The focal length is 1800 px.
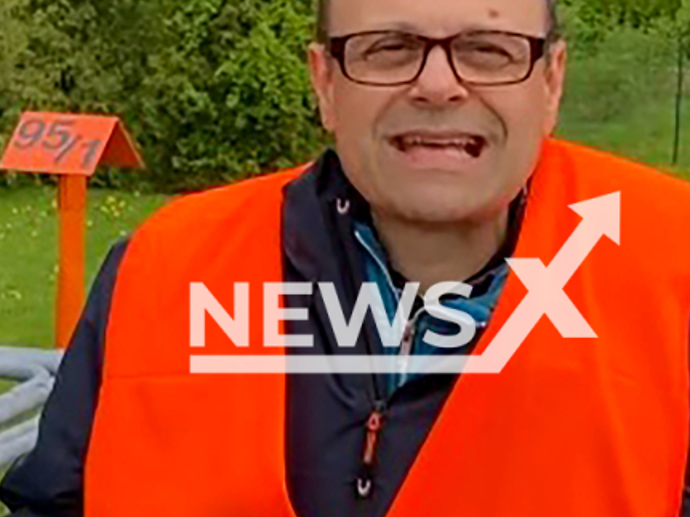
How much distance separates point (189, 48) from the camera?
16.9 meters

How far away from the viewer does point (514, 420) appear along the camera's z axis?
172cm

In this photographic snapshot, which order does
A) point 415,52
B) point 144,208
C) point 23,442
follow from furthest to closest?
point 144,208 → point 23,442 → point 415,52

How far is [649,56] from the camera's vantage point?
21.4 metres

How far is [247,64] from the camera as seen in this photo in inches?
652

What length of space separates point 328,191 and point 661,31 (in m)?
21.6

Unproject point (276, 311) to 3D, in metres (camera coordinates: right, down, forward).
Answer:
(-0.07, 0.05, 1.80)

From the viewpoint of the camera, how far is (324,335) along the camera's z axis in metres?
1.76

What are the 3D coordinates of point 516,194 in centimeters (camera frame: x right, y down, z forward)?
(17, -6, 175)

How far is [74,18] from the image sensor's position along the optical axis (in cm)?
1769

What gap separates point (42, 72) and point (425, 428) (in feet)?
52.8

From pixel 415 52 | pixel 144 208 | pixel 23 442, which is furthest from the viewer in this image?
pixel 144 208

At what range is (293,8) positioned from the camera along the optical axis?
54.8ft

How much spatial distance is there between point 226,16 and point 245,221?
1519cm

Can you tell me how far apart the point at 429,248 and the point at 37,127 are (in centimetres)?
256

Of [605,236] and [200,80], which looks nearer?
[605,236]

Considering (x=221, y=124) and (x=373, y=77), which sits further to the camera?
(x=221, y=124)

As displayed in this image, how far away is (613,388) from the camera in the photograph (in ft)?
5.60

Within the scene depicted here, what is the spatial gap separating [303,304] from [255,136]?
15.3 m

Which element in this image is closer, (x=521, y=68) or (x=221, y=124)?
(x=521, y=68)

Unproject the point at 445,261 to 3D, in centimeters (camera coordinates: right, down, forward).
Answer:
(10, 0, 177)

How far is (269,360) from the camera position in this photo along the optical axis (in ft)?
5.81

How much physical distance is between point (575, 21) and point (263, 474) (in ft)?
60.4
